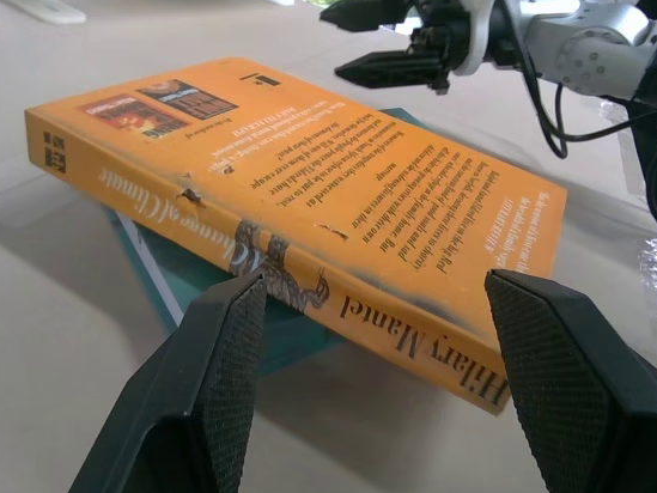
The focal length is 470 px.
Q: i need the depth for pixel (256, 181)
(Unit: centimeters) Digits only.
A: 19.7
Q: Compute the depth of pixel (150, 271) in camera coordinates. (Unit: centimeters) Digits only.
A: 21.4
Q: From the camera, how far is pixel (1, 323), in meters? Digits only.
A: 0.197
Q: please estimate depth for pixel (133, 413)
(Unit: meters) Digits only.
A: 0.062
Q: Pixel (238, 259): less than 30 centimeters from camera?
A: yep
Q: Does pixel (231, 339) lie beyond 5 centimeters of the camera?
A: yep
